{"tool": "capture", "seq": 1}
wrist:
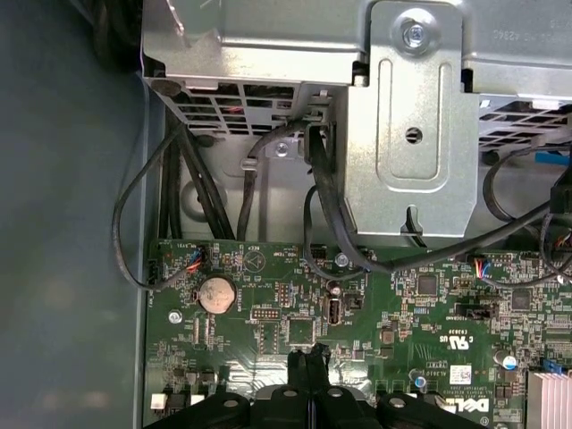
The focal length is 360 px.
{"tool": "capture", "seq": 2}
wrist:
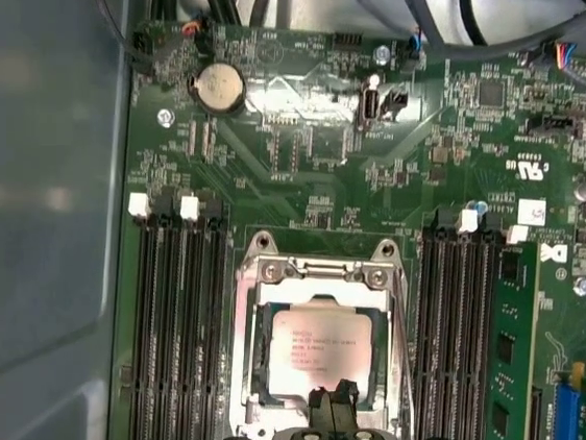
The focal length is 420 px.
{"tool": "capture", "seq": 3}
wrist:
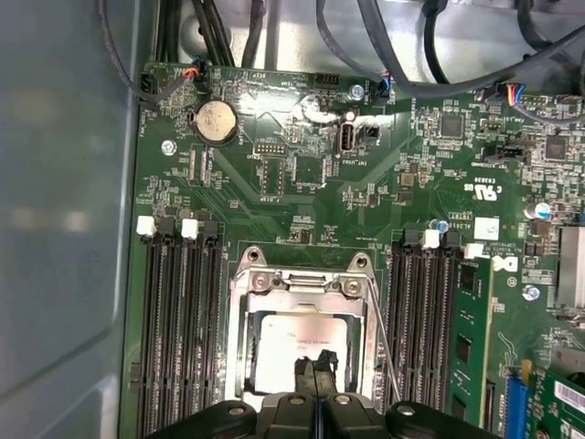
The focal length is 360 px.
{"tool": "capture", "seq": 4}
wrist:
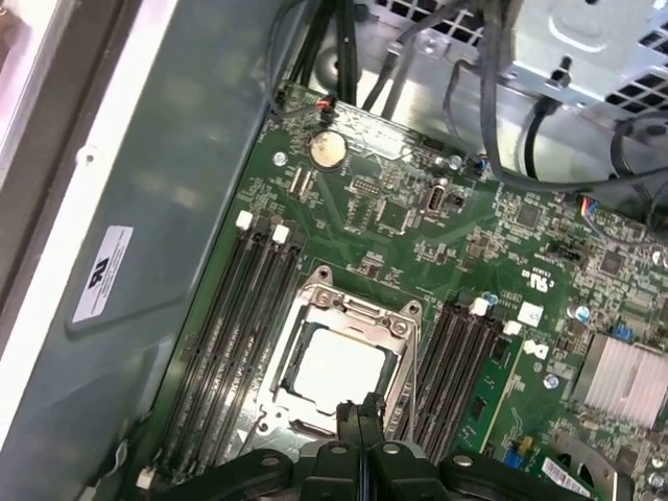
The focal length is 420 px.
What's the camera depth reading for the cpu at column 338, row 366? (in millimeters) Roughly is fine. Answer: I'd estimate 232 mm.
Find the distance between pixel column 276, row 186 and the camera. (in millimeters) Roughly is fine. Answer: 239 mm or so.
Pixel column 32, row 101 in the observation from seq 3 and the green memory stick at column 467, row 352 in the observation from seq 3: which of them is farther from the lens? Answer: I think the green memory stick at column 467, row 352 in the observation from seq 3.
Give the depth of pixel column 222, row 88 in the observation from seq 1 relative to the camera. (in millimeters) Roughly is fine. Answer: It's about 138 mm away.
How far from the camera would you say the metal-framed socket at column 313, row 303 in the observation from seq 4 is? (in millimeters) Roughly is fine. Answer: I'd say 234 mm.
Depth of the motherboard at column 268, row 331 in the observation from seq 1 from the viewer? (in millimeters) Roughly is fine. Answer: 207 mm from the camera.
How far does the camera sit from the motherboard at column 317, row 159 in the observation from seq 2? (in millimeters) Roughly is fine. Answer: Looks like 189 mm.
